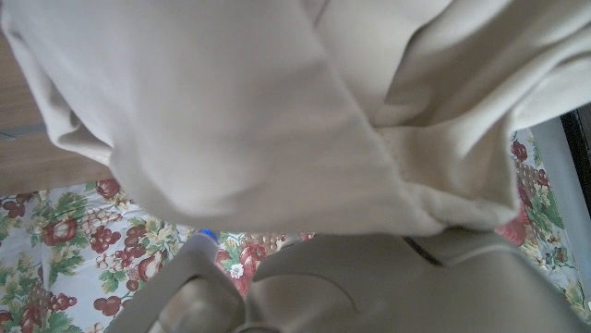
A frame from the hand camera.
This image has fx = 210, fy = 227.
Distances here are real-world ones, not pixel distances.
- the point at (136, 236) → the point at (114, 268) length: 0.08 meters
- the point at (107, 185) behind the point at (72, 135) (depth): 0.37 meters
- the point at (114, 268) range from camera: 0.49 meters
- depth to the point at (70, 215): 0.50 meters
